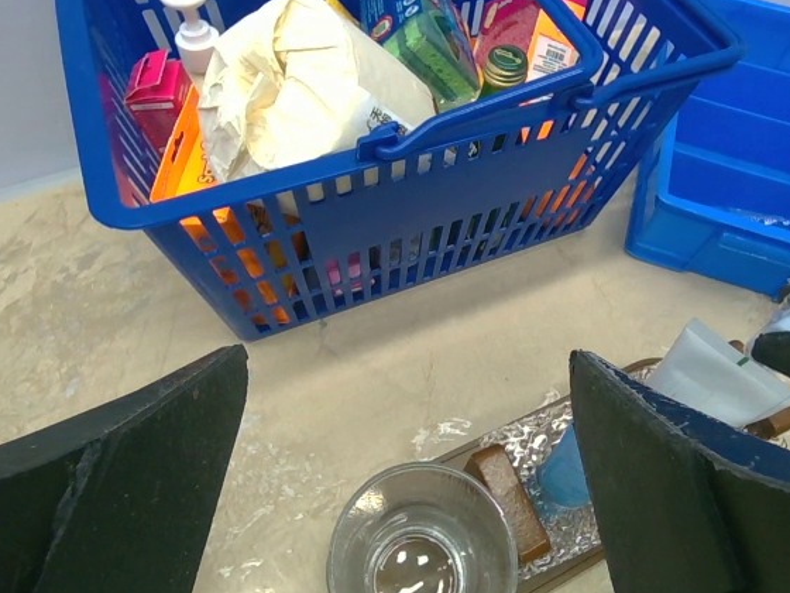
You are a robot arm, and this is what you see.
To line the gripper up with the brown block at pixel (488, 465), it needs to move 36mm right.
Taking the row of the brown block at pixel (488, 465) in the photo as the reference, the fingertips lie above it.
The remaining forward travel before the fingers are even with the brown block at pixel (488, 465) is 37mm.
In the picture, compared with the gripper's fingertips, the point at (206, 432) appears lower.
